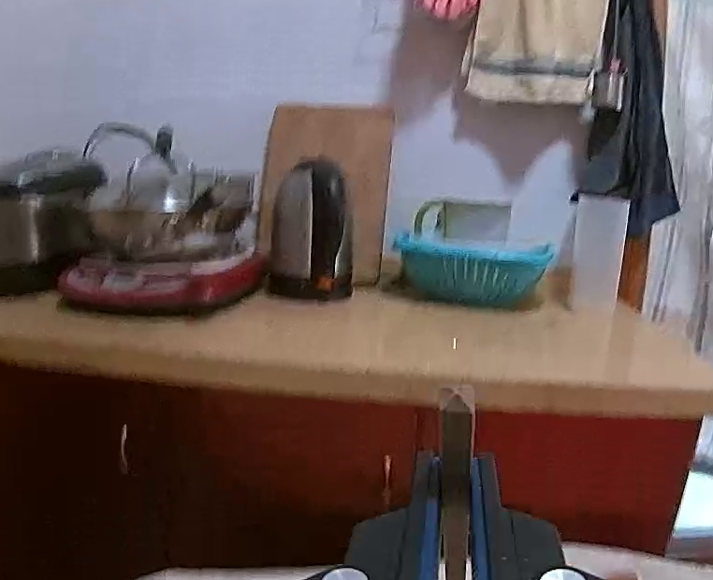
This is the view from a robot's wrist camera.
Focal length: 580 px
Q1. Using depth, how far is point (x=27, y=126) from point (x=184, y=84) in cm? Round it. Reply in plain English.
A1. Just about 46 cm.

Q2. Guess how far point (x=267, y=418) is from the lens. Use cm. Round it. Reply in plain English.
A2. Maybe 70 cm.

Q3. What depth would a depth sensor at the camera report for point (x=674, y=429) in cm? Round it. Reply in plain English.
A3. That's 64 cm.

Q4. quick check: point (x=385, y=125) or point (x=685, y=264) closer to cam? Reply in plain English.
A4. point (x=385, y=125)

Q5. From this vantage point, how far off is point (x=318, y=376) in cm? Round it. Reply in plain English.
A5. 67 cm or so.

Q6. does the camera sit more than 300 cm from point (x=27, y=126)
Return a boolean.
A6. False

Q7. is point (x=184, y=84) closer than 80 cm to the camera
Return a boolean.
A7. False

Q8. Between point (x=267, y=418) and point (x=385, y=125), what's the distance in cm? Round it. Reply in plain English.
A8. The distance is about 68 cm.

